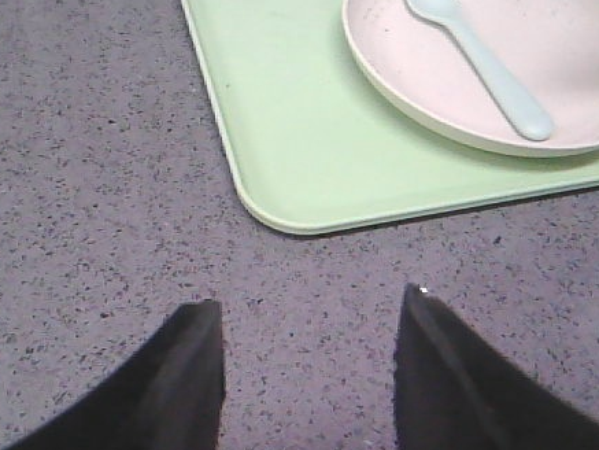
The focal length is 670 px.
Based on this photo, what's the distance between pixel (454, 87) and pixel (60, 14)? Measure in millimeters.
Approximately 247 mm
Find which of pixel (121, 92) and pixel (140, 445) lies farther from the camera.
Pixel (121, 92)
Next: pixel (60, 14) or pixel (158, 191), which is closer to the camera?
Pixel (158, 191)
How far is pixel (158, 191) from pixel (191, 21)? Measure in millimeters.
Approximately 125 mm
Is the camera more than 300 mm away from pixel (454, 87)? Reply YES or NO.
YES
